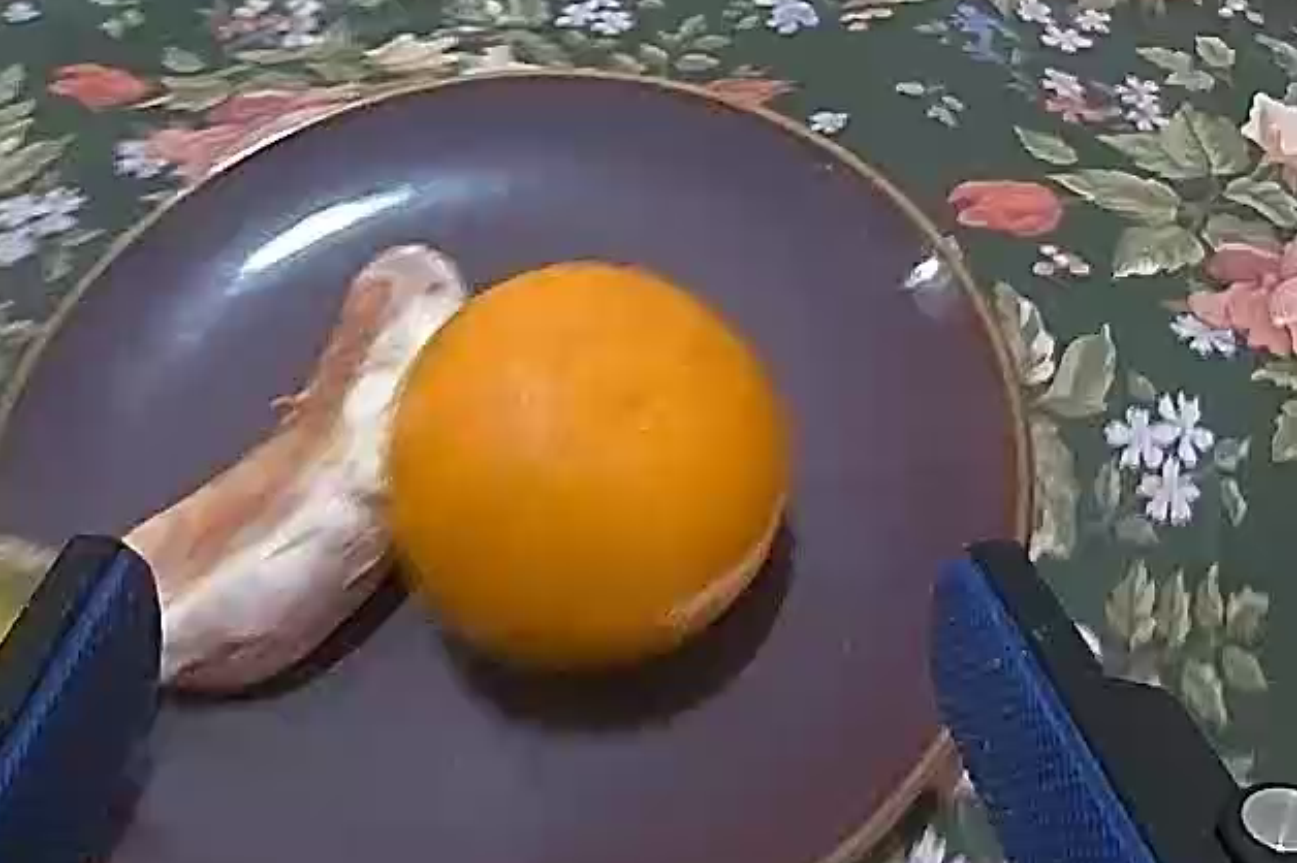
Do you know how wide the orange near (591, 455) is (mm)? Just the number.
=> 61
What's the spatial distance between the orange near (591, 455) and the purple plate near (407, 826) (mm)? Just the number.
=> 69
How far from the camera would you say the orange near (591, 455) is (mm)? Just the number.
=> 183
